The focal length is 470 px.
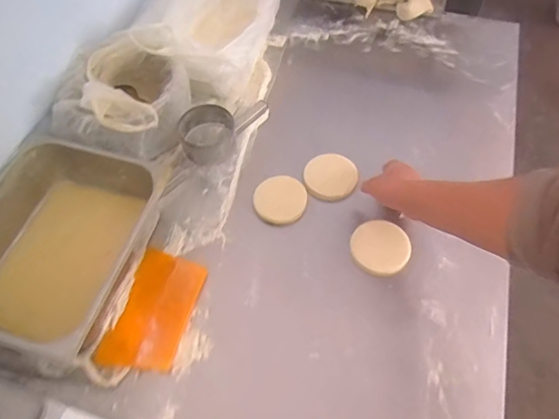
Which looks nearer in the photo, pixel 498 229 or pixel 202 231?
pixel 498 229

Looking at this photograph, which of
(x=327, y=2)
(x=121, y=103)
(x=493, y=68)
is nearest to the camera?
(x=121, y=103)

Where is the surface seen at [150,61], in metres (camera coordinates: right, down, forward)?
(-0.245, -0.280, 0.882)

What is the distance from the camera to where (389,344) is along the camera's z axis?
68.7cm

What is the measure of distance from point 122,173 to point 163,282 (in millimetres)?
195

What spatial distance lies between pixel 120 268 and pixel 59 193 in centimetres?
25.7

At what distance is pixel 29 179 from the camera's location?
79.8cm

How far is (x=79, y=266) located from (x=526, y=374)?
1.336m

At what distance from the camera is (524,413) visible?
1412 mm

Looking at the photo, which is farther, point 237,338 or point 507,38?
point 507,38

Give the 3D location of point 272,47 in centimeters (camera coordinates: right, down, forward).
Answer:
(-1.6, -36.2, 104.0)

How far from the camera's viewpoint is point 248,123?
93.7 centimetres

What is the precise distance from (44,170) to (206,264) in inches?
13.30

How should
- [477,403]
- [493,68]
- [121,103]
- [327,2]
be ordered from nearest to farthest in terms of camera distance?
[477,403] < [121,103] < [493,68] < [327,2]

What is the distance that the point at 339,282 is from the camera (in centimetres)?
73.0

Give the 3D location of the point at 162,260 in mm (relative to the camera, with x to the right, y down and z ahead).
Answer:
(-192, 84, 765)

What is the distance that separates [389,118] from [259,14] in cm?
33.3

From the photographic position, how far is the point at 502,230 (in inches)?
20.19

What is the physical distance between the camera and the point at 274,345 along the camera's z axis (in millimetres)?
685

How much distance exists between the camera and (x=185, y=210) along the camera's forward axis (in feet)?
2.706

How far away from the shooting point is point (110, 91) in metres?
0.780

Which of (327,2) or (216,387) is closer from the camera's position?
(216,387)

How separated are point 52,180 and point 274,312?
466 mm
